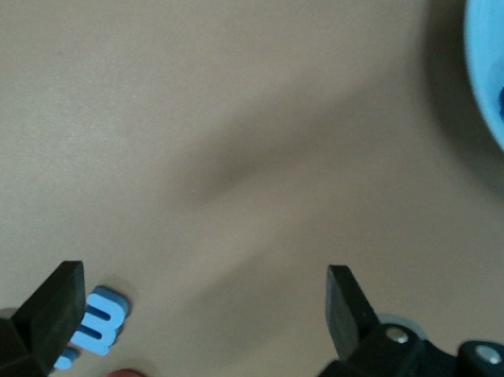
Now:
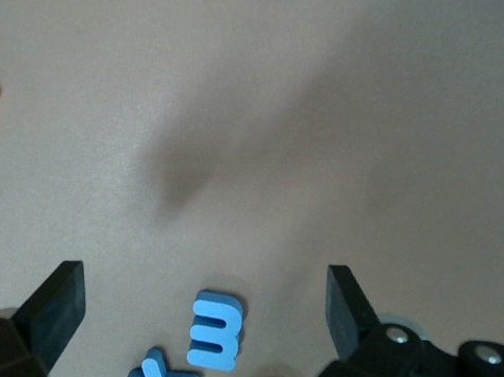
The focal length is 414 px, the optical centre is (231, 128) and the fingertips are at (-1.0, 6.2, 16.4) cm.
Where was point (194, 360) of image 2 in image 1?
[75, 340]
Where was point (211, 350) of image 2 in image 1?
[92, 336]
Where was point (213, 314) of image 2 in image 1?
[102, 308]
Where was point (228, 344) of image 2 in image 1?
[107, 334]
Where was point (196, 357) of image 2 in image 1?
[78, 338]
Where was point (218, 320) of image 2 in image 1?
[104, 313]
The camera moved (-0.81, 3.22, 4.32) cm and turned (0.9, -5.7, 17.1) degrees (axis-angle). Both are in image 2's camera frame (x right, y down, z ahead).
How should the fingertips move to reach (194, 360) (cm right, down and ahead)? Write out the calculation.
In image 1: (75, 340)
Lens distortion: small, but the parallax is too slight for a reliable depth
Depth by eye: about 20.0 cm
Right of the camera = (x - centre x) * depth / focal length = (194 - 231) * 20.0 / 414 = -1.8 cm
Down from the camera = (y - centre y) * depth / focal length = (360 - 128) * 20.0 / 414 = 11.2 cm
Offset = (right, down, depth) - fingertips = (-1.8, 11.2, 20.0) - (-1.0, 6.2, 16.4) = (-0.8, 5.0, 3.6) cm
Is that point where the fingertips would close? no
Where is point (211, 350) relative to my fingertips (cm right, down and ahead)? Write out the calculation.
In image 1: (92, 336)
Lens distortion: small, but the parallax is too slight for a reliable depth
Depth by eye: about 19.9 cm
Right of the camera = (x - centre x) * depth / focal length = (211 - 231) * 19.9 / 414 = -1.0 cm
Down from the camera = (y - centre y) * depth / focal length = (350 - 128) * 19.9 / 414 = 10.7 cm
Offset = (right, down, depth) - fingertips = (-1.0, 10.7, 19.9) - (-1.0, 6.2, 16.4) = (0.0, 4.5, 3.5) cm
Is that point where the fingertips would close? no
